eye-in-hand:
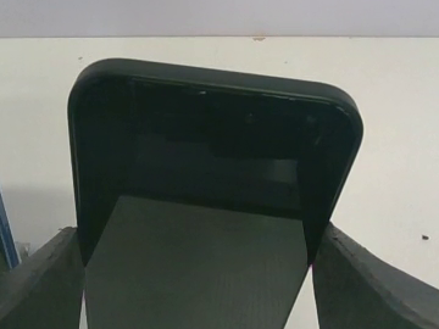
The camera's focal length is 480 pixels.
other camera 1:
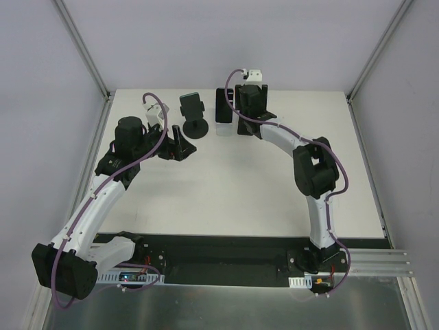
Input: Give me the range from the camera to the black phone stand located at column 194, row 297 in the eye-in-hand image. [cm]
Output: Around 15.3 centimeters
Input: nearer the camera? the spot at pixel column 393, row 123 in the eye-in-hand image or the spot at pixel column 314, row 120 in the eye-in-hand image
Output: The spot at pixel column 314, row 120 in the eye-in-hand image
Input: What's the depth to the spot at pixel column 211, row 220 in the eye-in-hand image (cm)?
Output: Around 12.9 centimeters
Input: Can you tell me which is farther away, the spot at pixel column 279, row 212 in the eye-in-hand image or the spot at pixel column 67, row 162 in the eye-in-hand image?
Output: The spot at pixel column 67, row 162 in the eye-in-hand image
